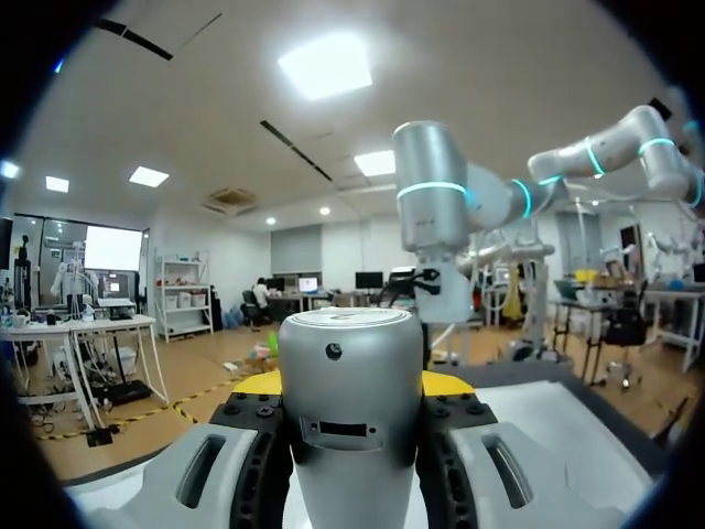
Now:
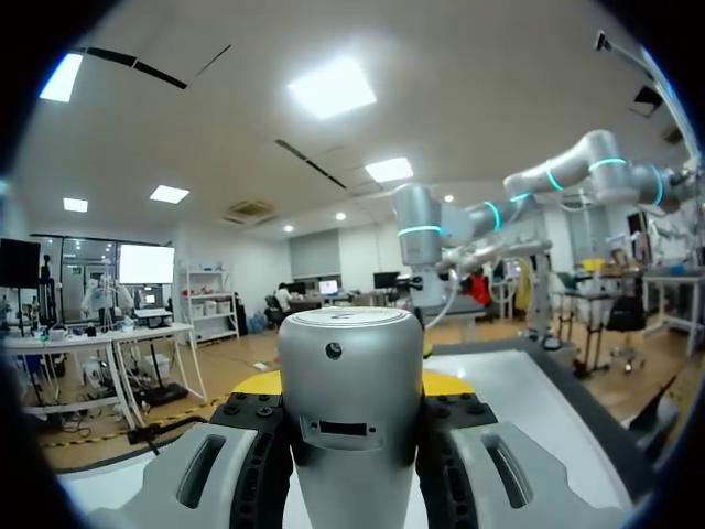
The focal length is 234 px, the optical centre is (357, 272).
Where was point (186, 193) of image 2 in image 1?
[166, 176]
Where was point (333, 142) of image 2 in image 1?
[322, 128]
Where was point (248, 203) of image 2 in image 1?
[229, 191]
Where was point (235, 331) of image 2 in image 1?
[209, 325]
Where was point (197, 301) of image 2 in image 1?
[171, 292]
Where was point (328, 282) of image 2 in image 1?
[308, 279]
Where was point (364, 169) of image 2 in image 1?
[352, 160]
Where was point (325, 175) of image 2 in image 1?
[311, 165]
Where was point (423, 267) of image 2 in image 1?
[439, 253]
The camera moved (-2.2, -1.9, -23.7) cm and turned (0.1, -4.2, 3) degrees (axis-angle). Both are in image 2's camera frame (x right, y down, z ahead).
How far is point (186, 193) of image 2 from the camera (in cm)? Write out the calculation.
Same point in image 1: (166, 176)
Lens distortion: too large to triangulate
Depth by eye ≈ 280.8 cm
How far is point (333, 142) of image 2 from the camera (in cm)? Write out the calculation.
Same point in image 1: (322, 128)
Lens distortion: too large to triangulate
Depth by eye ≈ 245.3 cm
